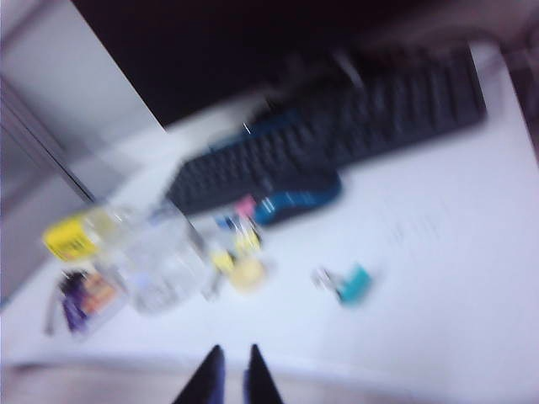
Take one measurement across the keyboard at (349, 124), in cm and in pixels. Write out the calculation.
Real span ≈ 41.8 cm
Edge pixels: (170, 186), (478, 80)
Span in the image = √((478 − 170)² + (186 − 80)²) = 326 px
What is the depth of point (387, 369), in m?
0.218
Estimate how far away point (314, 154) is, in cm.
42.6
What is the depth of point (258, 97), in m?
0.654
